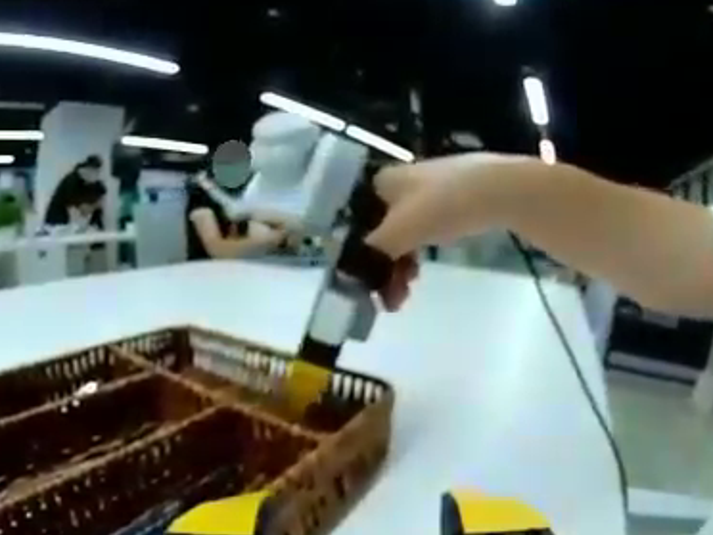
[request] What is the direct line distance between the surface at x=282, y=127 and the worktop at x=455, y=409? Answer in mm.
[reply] 302 millimetres.
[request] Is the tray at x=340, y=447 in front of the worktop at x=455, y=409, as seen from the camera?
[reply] Yes.
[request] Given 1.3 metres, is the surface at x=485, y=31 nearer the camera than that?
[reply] No.
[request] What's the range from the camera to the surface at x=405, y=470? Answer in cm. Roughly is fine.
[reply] 26 centimetres.
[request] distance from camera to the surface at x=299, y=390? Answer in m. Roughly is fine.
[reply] 0.26 metres.
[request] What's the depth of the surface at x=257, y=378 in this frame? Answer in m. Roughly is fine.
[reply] 0.36 metres.
